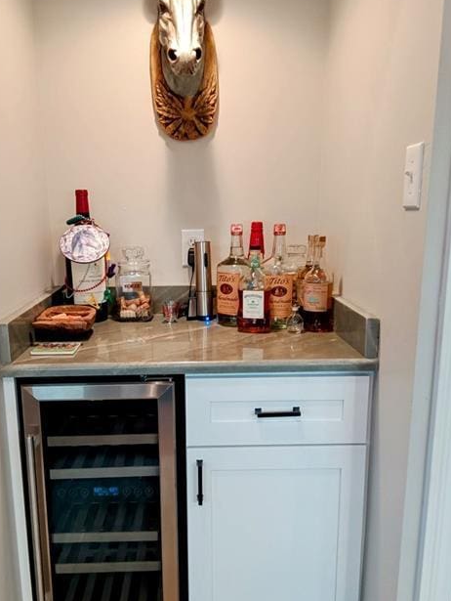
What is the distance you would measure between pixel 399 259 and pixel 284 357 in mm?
368

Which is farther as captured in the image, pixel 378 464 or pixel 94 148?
pixel 94 148

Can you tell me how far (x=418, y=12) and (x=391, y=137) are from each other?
0.24m

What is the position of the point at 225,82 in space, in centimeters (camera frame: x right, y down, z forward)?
(0, -75, 172)

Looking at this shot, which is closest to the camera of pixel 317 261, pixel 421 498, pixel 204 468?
pixel 421 498

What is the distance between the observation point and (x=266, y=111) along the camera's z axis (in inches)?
68.7

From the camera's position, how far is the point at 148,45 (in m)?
1.67

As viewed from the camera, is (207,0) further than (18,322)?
Yes

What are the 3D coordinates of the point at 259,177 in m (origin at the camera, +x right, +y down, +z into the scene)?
(0.12, -0.44, 1.77)

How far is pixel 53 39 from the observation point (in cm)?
165

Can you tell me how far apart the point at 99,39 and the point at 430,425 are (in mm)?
1555

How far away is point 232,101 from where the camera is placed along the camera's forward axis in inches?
68.2

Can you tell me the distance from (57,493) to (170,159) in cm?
115

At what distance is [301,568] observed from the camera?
1331 mm

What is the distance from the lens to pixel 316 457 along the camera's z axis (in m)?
1.29

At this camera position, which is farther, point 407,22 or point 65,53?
point 65,53

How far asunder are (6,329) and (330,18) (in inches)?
56.2

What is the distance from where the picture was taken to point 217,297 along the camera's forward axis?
166 cm

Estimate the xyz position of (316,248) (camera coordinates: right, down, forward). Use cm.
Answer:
(29, -16, 160)

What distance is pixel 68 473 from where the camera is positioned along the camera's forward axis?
127 centimetres

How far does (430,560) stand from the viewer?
1078 mm

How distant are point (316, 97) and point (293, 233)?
1.53 ft

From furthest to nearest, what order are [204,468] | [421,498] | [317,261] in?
1. [317,261]
2. [204,468]
3. [421,498]
